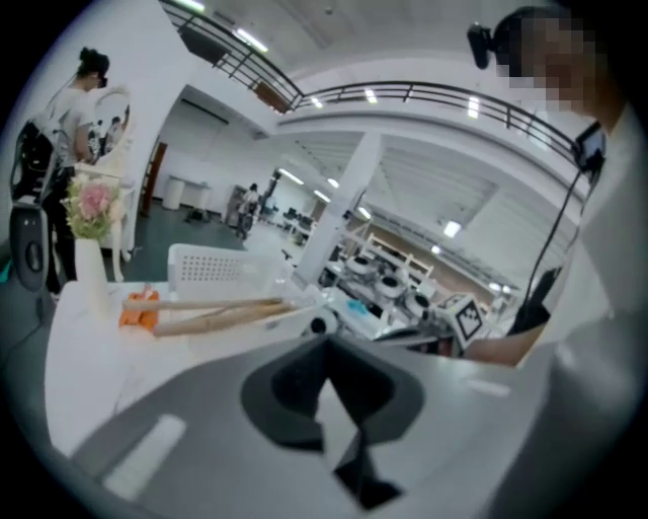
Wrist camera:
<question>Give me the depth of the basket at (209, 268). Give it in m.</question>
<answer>0.355 m</answer>
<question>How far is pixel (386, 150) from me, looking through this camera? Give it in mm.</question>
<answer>1995 mm</answer>
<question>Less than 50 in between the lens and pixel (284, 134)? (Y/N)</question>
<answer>N</answer>
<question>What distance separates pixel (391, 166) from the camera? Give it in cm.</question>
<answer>235.2 cm</answer>
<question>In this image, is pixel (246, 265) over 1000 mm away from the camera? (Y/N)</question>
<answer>N</answer>
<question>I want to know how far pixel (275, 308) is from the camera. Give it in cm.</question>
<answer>28.4 cm</answer>
